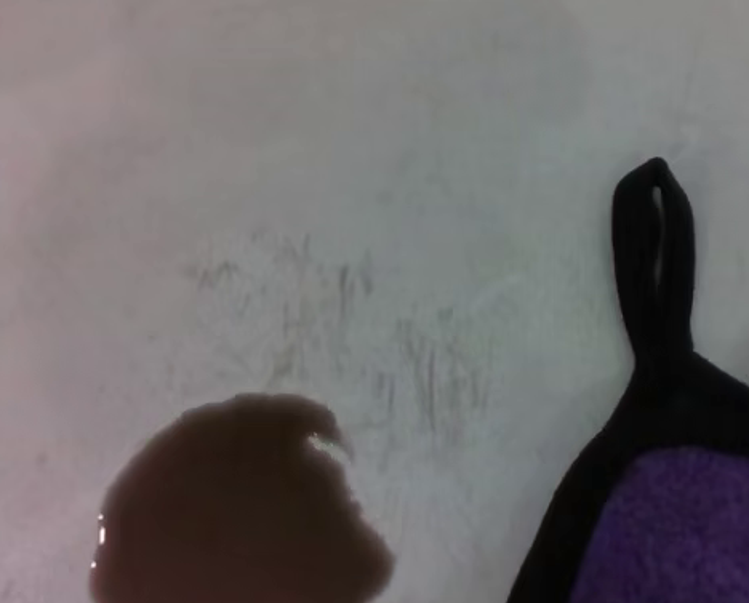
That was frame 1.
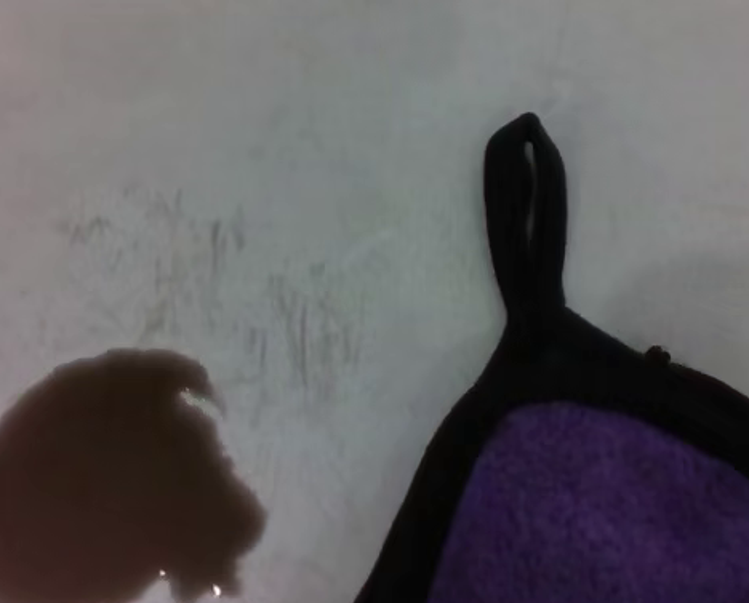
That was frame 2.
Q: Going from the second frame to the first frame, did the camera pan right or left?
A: left
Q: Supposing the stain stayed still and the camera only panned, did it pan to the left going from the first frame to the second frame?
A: no
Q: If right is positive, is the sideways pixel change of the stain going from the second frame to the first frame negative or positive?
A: positive
